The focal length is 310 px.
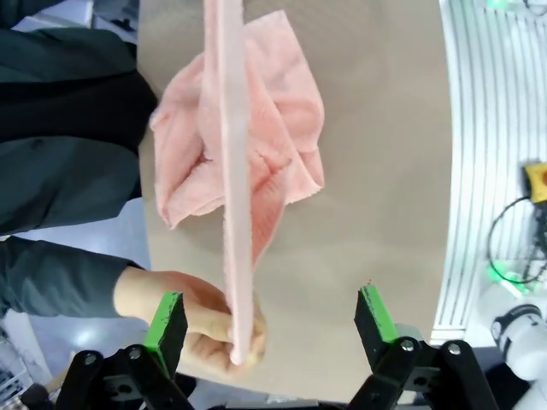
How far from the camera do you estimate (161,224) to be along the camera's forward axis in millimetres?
620

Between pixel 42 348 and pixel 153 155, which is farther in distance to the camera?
pixel 42 348

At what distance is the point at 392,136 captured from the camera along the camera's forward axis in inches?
18.61

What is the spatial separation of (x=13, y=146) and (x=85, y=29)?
32.4cm

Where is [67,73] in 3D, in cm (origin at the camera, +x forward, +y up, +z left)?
(39.3, 22.4, 33.3)

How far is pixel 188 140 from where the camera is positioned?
545mm

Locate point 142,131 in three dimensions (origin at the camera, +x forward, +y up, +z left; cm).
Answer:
(57.9, 16.1, 26.4)

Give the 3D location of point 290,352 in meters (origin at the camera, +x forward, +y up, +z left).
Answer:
(0.604, -0.298, -0.038)

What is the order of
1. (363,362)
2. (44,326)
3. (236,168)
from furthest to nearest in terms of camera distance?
(44,326), (363,362), (236,168)

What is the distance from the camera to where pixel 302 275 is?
0.562 metres

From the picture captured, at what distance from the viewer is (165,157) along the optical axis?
554 millimetres

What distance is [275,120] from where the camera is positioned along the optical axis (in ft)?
1.510

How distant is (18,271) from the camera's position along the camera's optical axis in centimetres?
31.1

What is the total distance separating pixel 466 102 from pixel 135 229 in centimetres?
176.4

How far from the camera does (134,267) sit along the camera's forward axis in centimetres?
32.2

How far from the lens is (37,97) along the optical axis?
340 millimetres

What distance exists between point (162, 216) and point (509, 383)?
1931mm

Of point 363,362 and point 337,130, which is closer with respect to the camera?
point 337,130

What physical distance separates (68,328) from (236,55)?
2.919 meters

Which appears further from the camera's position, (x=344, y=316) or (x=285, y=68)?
(x=344, y=316)

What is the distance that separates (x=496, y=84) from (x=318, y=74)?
42.2cm

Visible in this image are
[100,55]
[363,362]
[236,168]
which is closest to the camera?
[236,168]

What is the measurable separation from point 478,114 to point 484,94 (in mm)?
51
